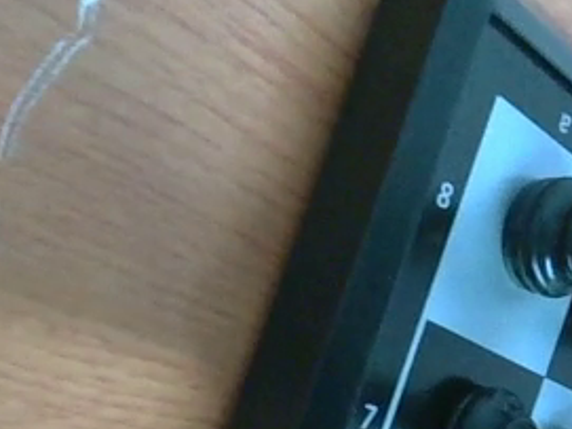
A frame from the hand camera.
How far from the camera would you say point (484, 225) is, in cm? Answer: Relative to the camera, point (484, 225) sits at a depth of 12cm.
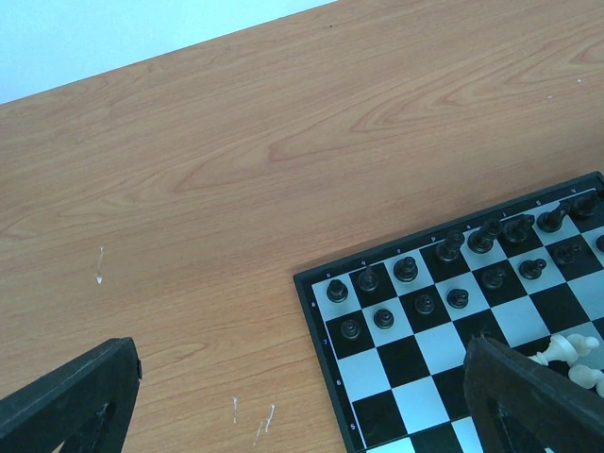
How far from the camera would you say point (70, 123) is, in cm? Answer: Relative to the camera, point (70, 123) sits at a depth of 45cm.
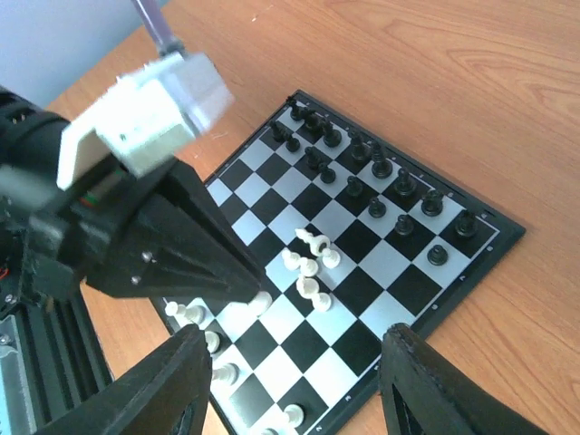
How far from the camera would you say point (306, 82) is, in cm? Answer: Relative to the camera, point (306, 82) sits at a depth of 44cm.
